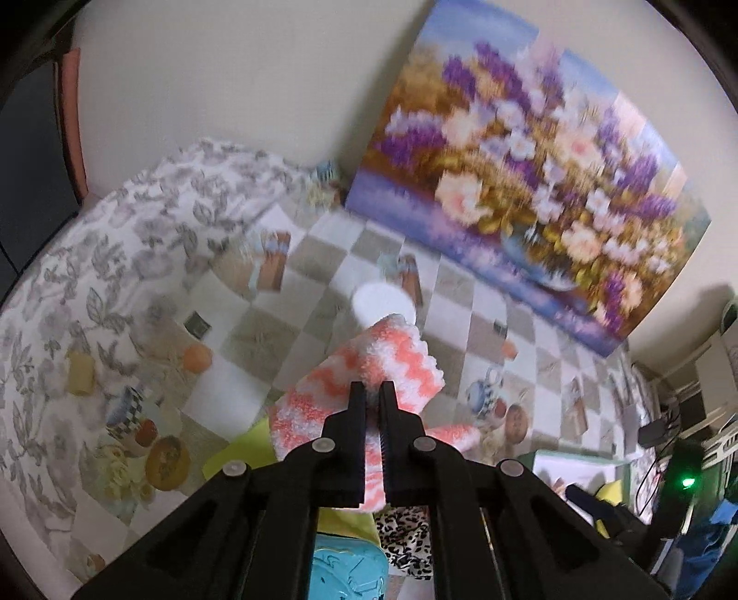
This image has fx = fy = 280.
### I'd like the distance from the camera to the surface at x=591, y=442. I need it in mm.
About 313 millimeters

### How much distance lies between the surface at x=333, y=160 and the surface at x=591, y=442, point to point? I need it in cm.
About 63.6 centimeters

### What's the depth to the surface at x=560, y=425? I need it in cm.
About 31.3 centimeters

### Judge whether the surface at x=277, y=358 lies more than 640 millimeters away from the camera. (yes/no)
No

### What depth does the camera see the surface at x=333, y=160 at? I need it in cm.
About 43.4 centimeters

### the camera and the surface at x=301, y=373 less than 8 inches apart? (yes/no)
No

